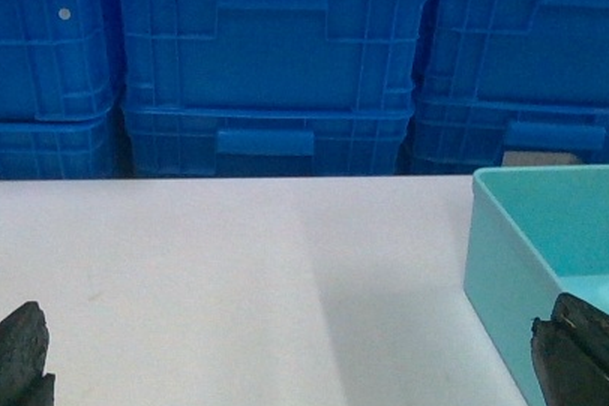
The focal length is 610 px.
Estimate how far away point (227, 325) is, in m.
0.434
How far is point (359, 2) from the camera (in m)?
0.568
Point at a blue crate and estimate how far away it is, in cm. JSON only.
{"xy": [290, 30], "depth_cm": 58.3}
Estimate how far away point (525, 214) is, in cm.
44.5
